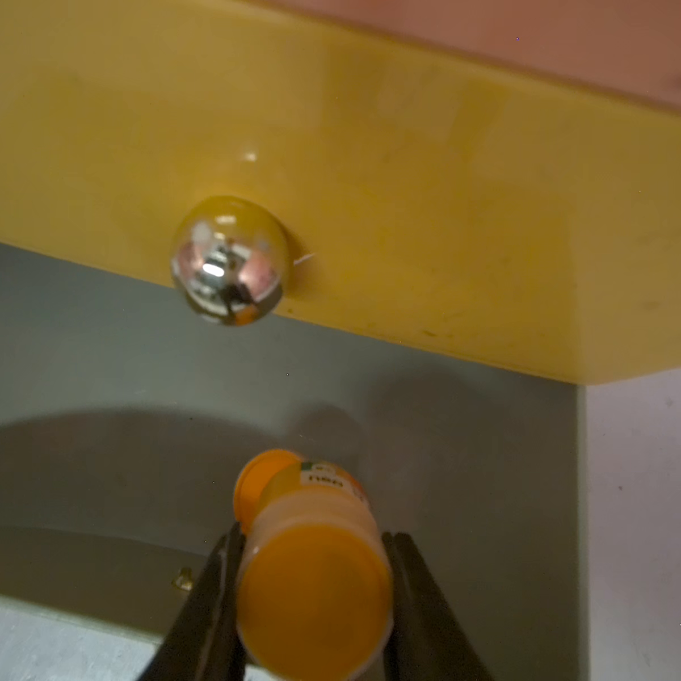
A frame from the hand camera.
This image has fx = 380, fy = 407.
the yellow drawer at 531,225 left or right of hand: Right.
